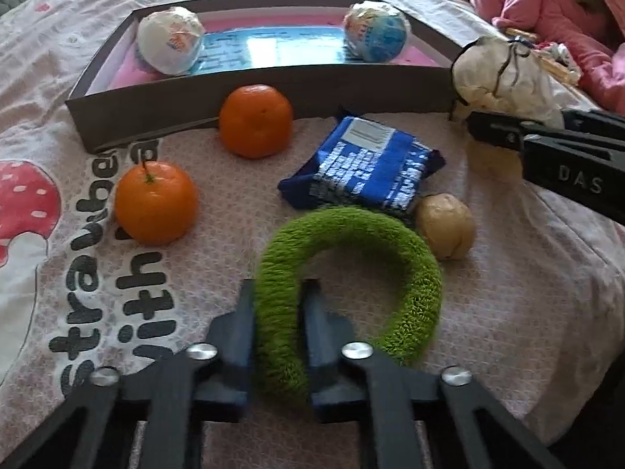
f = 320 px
Query: Moving the orange at x=255, y=118 horizontally to reach the blue snack pack at x=373, y=165: right or left?
[A] right
[B] left
Result: A
Query: Which way, left or right, should the orange at x=255, y=118 be dragged across the image to reach the box at x=113, y=113?
[A] right
[B] left
Result: B
Query: Is the orange at x=255, y=118 narrow enough for fingers limited to a 8.5 centimeters opening?
[A] No
[B] Yes
Result: B
